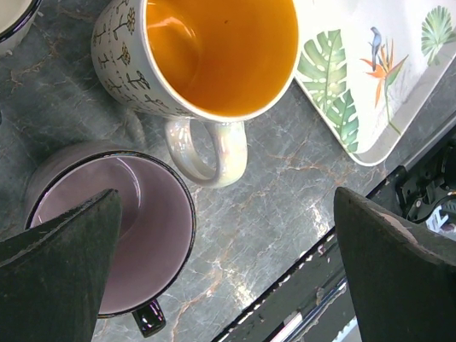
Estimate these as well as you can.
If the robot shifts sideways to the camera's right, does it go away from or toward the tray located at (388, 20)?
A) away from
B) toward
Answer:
B) toward
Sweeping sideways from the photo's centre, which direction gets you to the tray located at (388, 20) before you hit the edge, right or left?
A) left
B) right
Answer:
B) right
